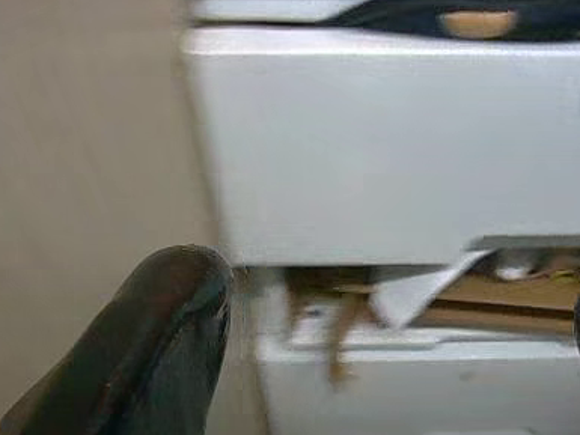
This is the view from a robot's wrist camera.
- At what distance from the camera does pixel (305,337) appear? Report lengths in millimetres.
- 525 mm
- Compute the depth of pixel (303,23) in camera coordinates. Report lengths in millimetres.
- 354 mm
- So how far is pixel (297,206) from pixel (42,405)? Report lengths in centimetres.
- 34.1 cm
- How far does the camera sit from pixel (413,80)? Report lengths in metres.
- 0.345 m
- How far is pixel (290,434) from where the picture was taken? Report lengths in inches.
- 24.1 in
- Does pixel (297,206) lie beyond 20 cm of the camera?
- Yes
